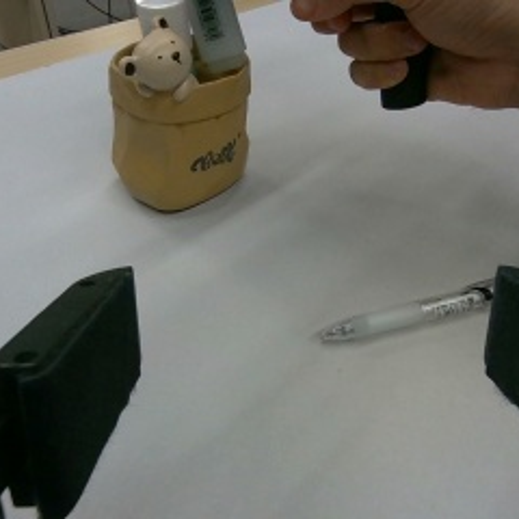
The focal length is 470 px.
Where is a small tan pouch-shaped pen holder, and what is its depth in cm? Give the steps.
Pixel: (180, 148)
Edges: (115, 127), (245, 132)
Span in pixels = √((245 − 115)² + (132 − 127)²) = 130 px
Physical span ≈ 7.3 cm
Depth = focal length × physical span ÷ span in pixels = 470 × 7.3 ÷ 130 = 26.4 cm
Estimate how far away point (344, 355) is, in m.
0.226
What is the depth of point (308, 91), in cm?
40.9
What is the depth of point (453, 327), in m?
0.244
